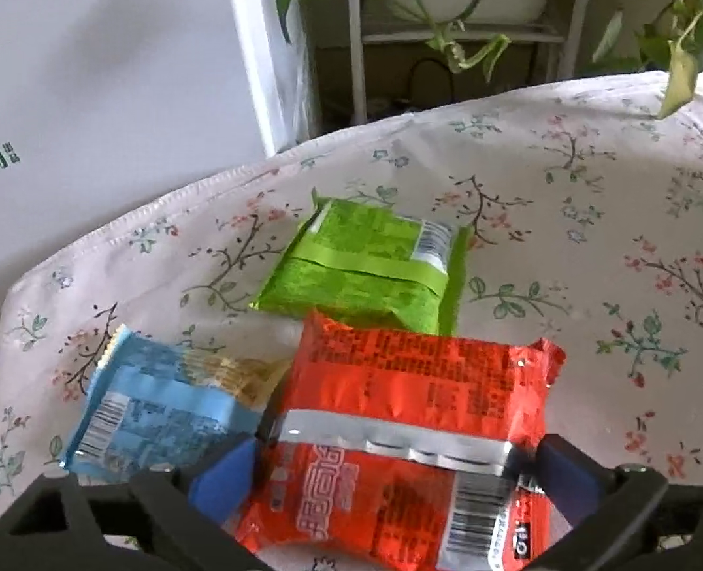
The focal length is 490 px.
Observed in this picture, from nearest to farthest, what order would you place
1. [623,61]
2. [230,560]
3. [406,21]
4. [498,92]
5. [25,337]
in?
[230,560], [25,337], [623,61], [406,21], [498,92]

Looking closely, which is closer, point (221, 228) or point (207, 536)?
point (207, 536)

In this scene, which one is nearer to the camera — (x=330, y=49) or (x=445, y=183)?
(x=445, y=183)

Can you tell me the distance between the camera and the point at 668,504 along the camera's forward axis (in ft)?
0.240

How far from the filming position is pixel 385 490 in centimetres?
12.6

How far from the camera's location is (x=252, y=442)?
13.3 centimetres

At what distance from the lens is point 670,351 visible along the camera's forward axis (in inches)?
6.79

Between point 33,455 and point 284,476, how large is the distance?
13.1 cm

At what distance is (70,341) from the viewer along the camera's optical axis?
211 mm

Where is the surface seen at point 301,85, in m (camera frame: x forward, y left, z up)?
(0.393, 0.045, 0.172)

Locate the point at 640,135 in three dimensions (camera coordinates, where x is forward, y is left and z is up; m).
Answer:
(0.272, -0.188, 0.104)

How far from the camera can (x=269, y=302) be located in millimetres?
197

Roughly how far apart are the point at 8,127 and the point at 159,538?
10.13 inches

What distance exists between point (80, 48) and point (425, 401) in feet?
0.739

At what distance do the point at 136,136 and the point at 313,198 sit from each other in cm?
10.9

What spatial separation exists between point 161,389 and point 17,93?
0.607 ft

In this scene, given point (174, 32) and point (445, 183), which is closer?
point (174, 32)

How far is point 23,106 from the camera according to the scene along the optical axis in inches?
8.25

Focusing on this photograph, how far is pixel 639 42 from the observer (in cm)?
27.5

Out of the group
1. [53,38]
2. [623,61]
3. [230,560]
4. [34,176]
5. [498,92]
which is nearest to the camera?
[230,560]

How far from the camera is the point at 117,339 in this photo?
0.192 meters

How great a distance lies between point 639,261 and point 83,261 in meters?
0.292

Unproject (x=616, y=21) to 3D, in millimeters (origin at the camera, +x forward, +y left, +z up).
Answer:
(313, -208, 223)
